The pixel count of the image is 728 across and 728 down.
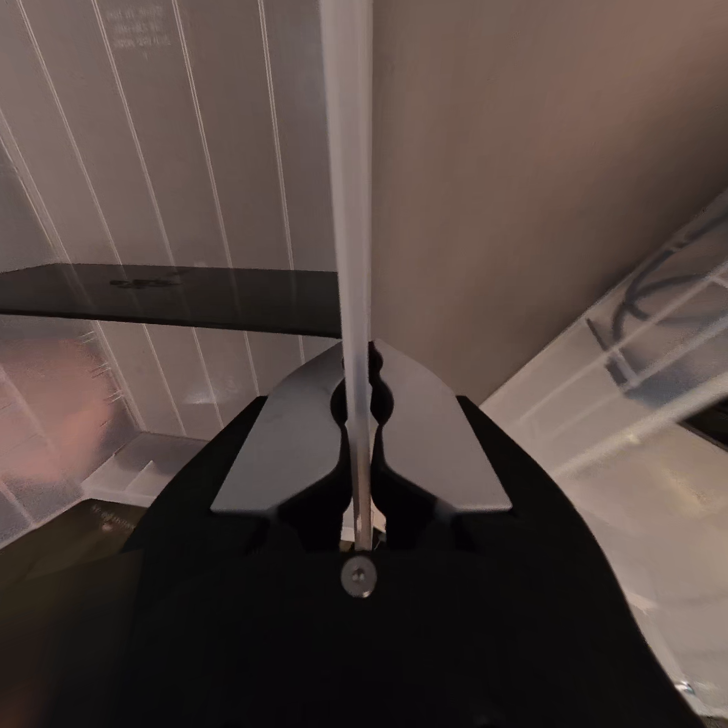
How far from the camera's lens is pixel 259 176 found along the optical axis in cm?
14.8

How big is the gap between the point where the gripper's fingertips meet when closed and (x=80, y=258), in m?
0.173

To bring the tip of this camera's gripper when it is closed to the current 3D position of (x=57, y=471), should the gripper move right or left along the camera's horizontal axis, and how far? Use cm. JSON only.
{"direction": "left", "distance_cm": 18.1}

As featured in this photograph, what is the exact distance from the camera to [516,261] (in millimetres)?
173

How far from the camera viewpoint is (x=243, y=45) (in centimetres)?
12.4

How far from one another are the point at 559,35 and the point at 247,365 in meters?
0.217

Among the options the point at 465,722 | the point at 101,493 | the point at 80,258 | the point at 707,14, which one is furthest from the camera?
the point at 101,493

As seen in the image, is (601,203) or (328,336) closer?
(328,336)

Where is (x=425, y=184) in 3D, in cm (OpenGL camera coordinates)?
(3.3, 9.6, -16.4)

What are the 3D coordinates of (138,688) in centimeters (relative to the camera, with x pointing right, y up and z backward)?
(-2.9, -4.2, -4.0)

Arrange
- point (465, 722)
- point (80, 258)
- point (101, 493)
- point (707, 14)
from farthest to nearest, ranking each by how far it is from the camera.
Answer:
1. point (101, 493)
2. point (80, 258)
3. point (707, 14)
4. point (465, 722)

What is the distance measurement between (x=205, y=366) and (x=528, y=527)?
0.198m

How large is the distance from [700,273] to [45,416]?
32.1 cm

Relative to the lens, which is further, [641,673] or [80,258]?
[80,258]

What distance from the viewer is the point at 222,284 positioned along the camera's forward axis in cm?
15.1

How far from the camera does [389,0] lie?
13.0 cm

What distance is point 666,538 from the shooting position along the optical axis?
0.257m

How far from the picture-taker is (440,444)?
0.079 metres

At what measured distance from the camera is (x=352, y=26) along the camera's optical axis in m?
0.044

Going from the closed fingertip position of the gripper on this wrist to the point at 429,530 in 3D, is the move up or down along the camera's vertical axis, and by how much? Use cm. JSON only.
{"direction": "down", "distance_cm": 4.0}

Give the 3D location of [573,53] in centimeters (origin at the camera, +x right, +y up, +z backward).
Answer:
(8.5, 12.6, -12.4)

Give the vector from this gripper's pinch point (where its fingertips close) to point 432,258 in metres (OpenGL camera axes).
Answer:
(0.042, 0.056, -0.040)

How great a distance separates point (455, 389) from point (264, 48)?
215mm

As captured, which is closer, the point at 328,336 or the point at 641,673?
the point at 641,673

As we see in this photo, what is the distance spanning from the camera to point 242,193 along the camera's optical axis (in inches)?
6.00

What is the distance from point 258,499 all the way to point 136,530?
0.076ft

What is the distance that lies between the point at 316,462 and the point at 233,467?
0.065ft
